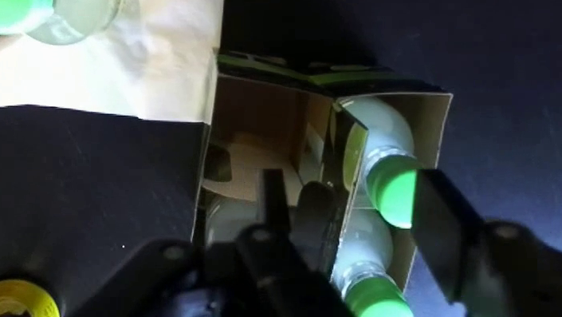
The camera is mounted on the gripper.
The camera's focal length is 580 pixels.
Using depth, how far is the spot at (x=31, y=9) from the spot at (x=530, y=86)?
Answer:
0.323 meters
So how far away from us is the spot at (x=411, y=33) in this picture?
Answer:
0.378 meters
Which is further into the scene, the spot at (x=420, y=105) or the spot at (x=530, y=86)?
Answer:
the spot at (x=530, y=86)
Compute the depth of the spot at (x=204, y=53) in camera coordinates.
Answer:
0.360 meters
